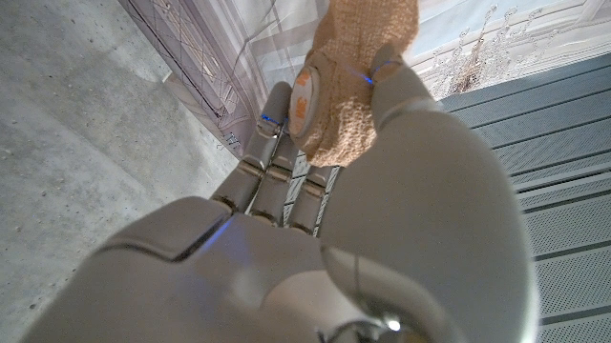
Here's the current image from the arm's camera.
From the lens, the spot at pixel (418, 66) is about 20.6 inches away.
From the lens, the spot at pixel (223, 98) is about 23.6 inches away.
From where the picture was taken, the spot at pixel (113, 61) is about 19.5 inches away.
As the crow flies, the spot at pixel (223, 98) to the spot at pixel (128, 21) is 12.1 inches.
